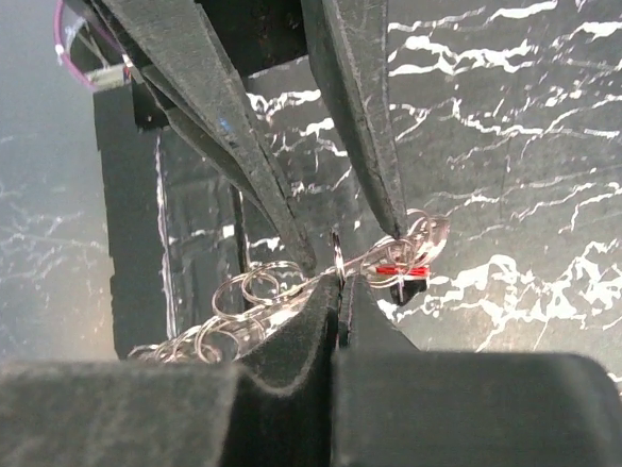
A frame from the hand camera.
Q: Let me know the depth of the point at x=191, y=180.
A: about 43.7 cm
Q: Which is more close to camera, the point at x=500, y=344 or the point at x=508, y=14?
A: the point at x=500, y=344
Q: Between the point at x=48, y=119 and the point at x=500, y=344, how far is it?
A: about 47.5 cm
